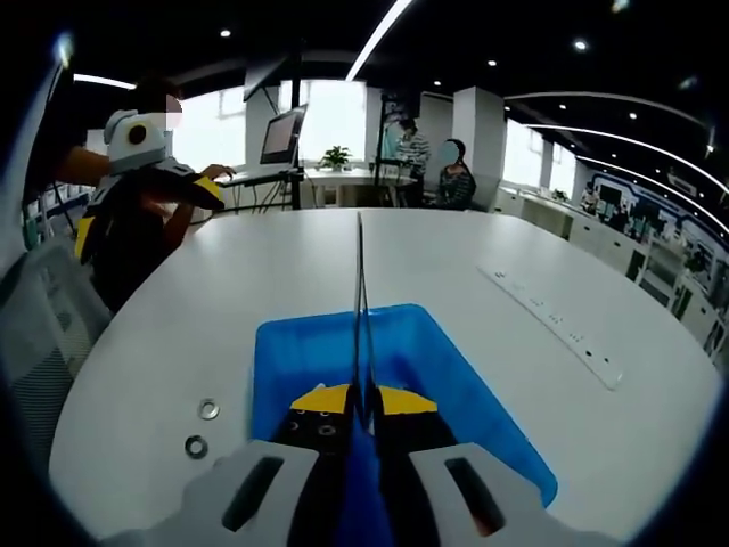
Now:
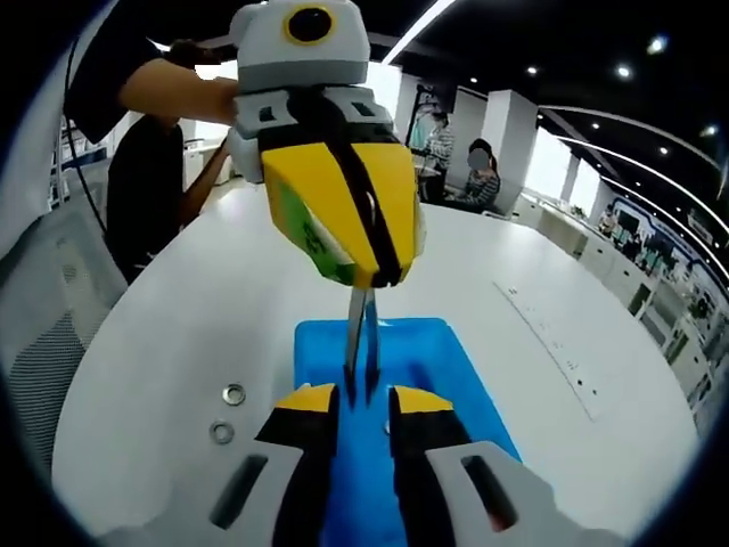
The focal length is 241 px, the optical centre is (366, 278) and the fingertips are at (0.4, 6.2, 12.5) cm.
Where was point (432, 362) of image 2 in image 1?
[412, 354]
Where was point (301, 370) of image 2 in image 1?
[265, 373]
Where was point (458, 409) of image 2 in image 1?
[444, 406]
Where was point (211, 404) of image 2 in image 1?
[187, 420]
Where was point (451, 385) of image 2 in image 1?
[436, 376]
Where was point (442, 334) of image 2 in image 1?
[419, 321]
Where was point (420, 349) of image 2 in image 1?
[399, 340]
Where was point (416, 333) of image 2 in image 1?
[393, 322]
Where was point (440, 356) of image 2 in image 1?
[419, 345]
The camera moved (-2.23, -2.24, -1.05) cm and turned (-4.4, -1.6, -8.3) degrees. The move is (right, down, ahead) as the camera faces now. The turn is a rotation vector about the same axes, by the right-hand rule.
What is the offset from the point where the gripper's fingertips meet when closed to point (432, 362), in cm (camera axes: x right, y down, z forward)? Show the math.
Same point in image 1: (412, 354)
Lens distortion: too large to triangulate
Depth by eye ~ 19.7 cm
Right of the camera ~ 5.8 cm
Down from the camera ~ 7.5 cm
Offset = (right, down, depth) - fingertips = (5.8, 7.5, 19.7) - (0.4, 6.2, 12.5) = (5.4, 1.3, 7.2) cm
Between the fingers? no
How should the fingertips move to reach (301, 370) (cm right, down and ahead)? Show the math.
Same point in image 1: (265, 373)
Lens distortion: too large to triangulate
Depth by eye ~ 14.0 cm
Right of the camera ~ -4.1 cm
Down from the camera ~ 5.9 cm
Offset = (right, down, depth) - fingertips = (-4.1, 5.9, 14.0) - (0.4, 6.2, 12.5) = (-4.5, -0.3, 1.5) cm
Between the fingers? maybe
